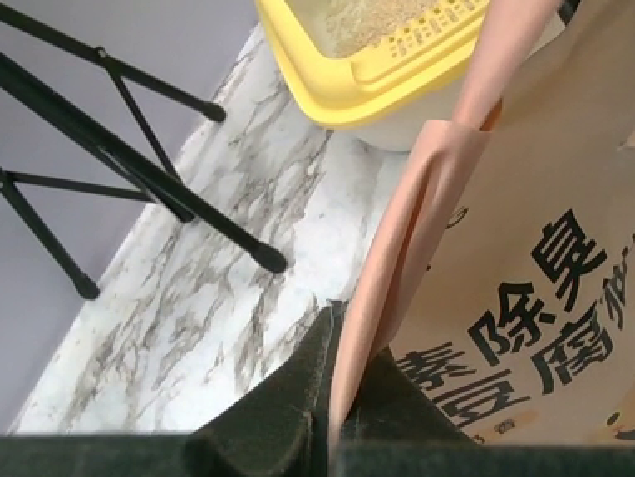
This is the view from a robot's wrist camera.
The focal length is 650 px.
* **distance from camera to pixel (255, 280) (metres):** 0.547
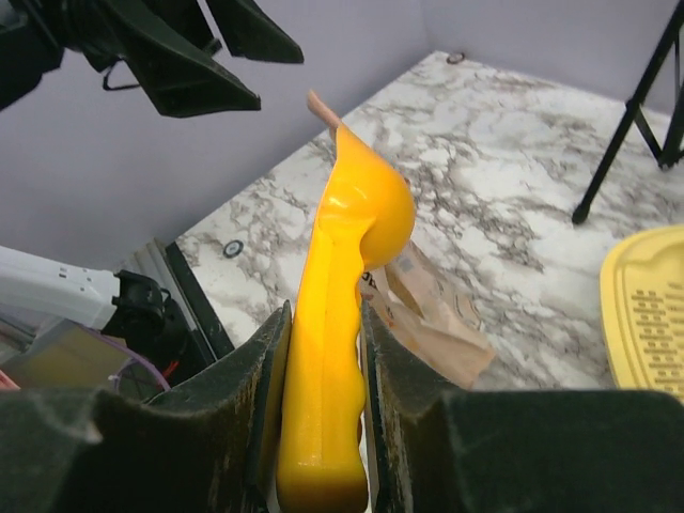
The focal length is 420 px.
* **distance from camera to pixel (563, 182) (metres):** 0.602
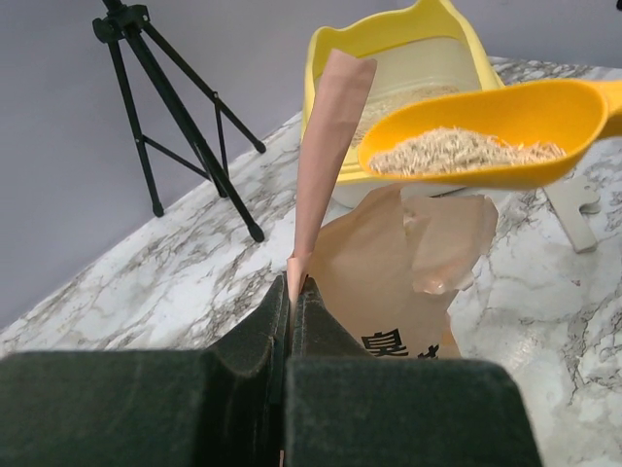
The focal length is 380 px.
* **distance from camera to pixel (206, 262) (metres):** 0.567
